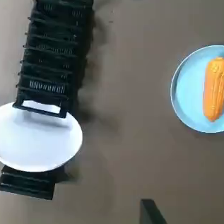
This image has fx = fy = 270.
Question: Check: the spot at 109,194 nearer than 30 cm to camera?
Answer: Nope.

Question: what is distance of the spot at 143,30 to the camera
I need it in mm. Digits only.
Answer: 582

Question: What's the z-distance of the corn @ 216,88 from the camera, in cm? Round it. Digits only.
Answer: 58

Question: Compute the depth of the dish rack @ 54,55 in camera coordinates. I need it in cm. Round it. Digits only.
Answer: 53

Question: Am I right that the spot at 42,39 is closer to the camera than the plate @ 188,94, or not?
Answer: Yep.

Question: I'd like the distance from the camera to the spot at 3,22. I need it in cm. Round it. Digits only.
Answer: 54

